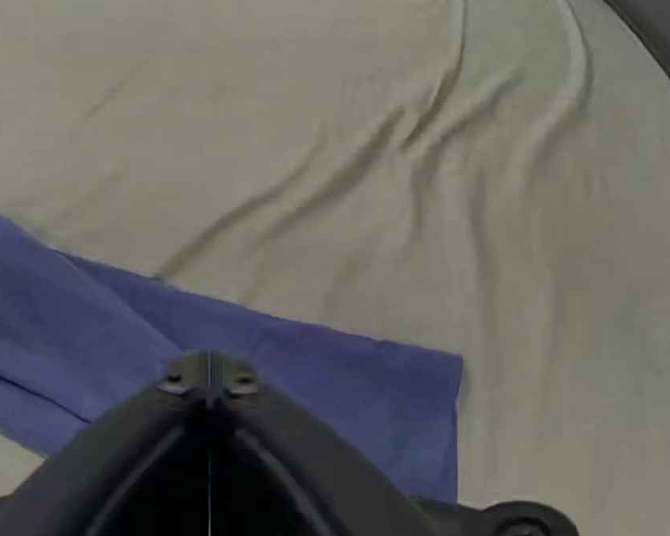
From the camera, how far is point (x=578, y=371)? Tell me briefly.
Around 35.8 cm.
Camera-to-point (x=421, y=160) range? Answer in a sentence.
I'd say 47.4 cm.
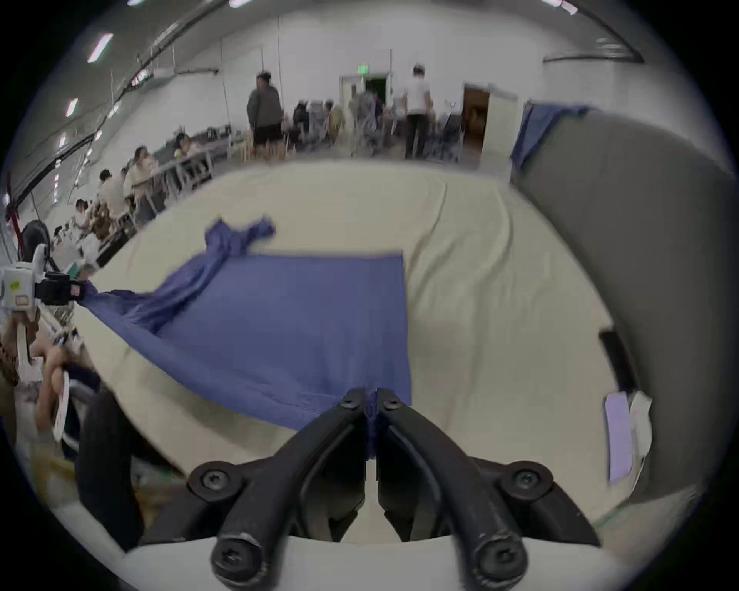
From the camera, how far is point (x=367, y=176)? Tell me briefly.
Around 89.0 cm.
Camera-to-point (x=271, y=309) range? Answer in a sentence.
I'd say 34.2 cm.
